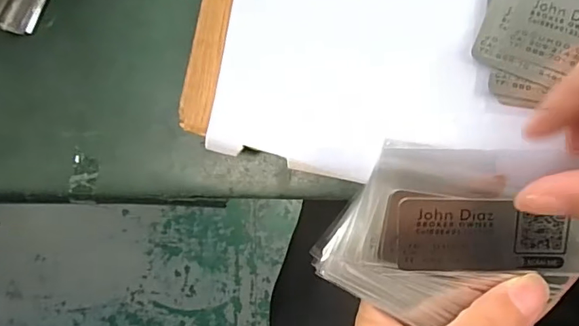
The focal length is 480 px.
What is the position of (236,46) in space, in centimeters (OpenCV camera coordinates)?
(-2.2, -4.9, 20.9)

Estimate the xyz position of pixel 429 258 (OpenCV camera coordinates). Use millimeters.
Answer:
(51, 34, 169)

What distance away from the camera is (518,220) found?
160 mm

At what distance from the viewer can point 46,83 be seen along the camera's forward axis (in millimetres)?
248

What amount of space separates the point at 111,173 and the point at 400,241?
0.466 feet

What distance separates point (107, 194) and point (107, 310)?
36.28 inches

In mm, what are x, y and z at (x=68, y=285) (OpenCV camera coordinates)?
(-458, 258, 1074)

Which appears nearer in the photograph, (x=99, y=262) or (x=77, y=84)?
(x=77, y=84)

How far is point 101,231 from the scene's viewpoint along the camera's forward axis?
106.2 centimetres

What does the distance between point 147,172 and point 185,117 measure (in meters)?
0.037

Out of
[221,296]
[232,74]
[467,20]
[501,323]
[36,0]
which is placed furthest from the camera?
[221,296]

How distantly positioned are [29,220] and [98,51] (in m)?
0.976

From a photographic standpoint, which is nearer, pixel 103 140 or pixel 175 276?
pixel 103 140

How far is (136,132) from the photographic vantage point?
0.235m

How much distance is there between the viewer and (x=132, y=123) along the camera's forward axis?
0.776 ft

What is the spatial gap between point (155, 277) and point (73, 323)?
219 mm

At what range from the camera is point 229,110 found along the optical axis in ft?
0.685

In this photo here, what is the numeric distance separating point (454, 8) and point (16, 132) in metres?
0.210

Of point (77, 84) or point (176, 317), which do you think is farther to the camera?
point (176, 317)

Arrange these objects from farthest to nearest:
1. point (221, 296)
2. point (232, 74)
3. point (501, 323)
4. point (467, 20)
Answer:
point (221, 296) > point (232, 74) > point (467, 20) > point (501, 323)

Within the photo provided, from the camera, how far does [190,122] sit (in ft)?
0.701

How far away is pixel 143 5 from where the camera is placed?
0.755 feet

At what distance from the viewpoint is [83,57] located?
0.795 ft
